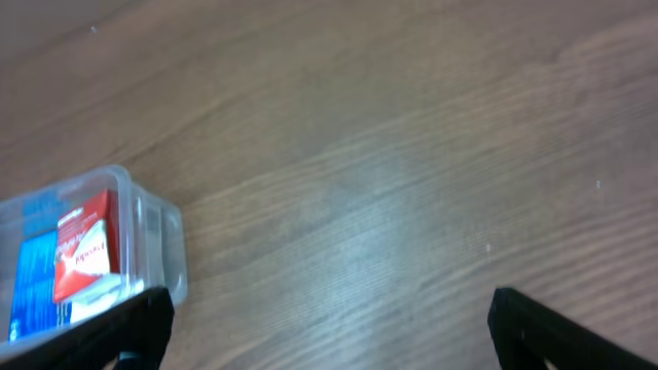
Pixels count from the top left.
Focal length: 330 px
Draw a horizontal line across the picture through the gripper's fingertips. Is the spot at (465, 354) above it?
No

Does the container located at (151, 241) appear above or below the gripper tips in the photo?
Above

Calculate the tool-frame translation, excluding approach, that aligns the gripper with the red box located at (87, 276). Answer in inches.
Left 8.4 in, down 5.0 in

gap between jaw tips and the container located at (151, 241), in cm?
26.6 cm

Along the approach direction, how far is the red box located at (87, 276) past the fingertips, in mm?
160 mm

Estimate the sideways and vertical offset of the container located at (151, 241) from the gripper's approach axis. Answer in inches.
Left 6.4 in, down 4.1 in

